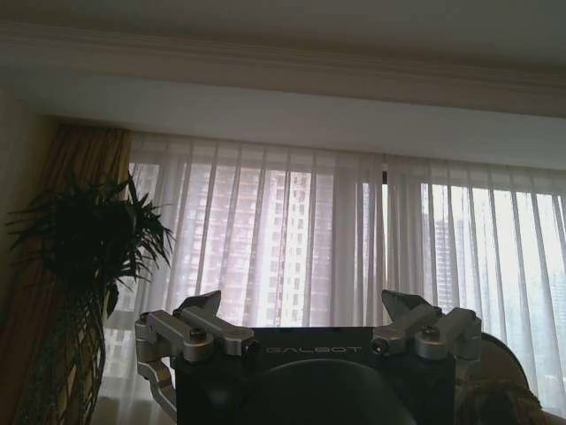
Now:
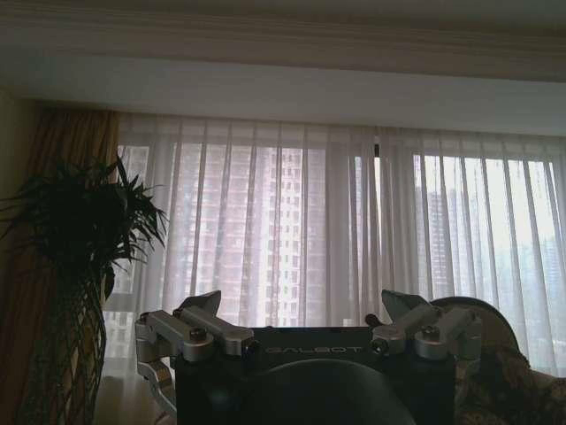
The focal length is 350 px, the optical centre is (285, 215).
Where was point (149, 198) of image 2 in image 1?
[157, 217]
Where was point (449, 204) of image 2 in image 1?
[457, 233]
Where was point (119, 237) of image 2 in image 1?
[126, 254]
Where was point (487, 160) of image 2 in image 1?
[495, 192]
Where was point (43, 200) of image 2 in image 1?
[53, 215]
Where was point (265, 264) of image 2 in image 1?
[267, 285]
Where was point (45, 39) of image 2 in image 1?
[68, 60]
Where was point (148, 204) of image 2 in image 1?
[155, 223]
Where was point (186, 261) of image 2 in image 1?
[188, 280]
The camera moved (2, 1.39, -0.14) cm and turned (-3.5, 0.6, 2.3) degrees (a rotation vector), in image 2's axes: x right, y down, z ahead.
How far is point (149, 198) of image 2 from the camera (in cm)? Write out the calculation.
Match in image 1: (157, 217)
Lens distortion: small
With the camera's turn undone = (157, 217) rotated by (3.5, -0.6, -2.3) degrees = (152, 201)
Parallax in x = 152 - 149 = 3 px, too small to triangulate
Depth ~ 189.7 cm
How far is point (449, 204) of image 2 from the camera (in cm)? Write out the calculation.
Match in image 1: (457, 233)
Lens distortion: small
With the camera's turn undone = (457, 233) rotated by (3.5, -0.6, -2.3) degrees = (453, 205)
Parallax in x = 453 - 449 = 4 px, too small to triangulate
Depth ~ 260.3 cm
